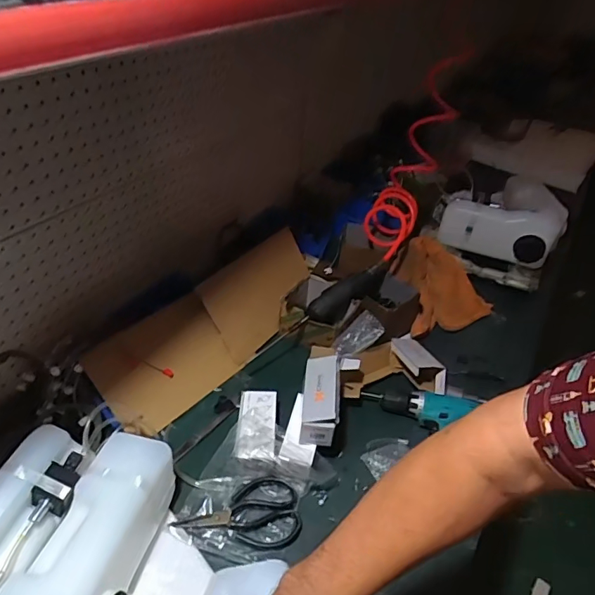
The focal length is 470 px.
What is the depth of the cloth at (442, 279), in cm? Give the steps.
Edges: (424, 235), (452, 331)
Actual size ≈ 23.6 cm
Size in the image = sqrt((452 - 424)^2 + (331 - 235)^2) = 100 px
Depth = focal length * actual size / size in the image = 470 * 23.6 / 100 = 110.9 cm
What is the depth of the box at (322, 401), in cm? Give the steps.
Edges: (324, 356), (318, 446)
Actual size ≈ 15.0 cm
Size in the image = sqrt((324 - 318)^2 + (446 - 356)^2) = 90 px
Depth = focal length * actual size / size in the image = 470 * 15.0 / 90 = 78.3 cm
